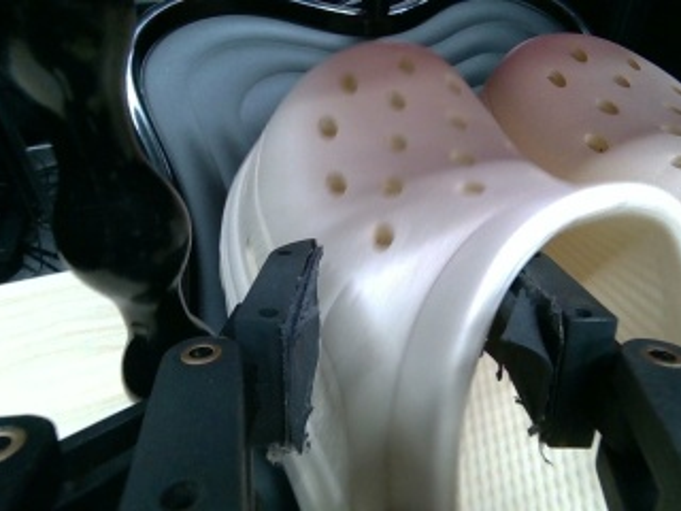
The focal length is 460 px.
nearer to lens (the point at (352, 35) / the white clog at (384, 320)): The white clog at (384, 320).
the point at (169, 254) range from camera: 6 centimetres.
estimated 3D distance, the white clog at (384, 320) to the point at (175, 226): 5 centimetres.
Distance (the point at (352, 35), the point at (169, 254)): 24 centimetres.
proximity winner the point at (169, 322) vs the point at (648, 126): The point at (169, 322).
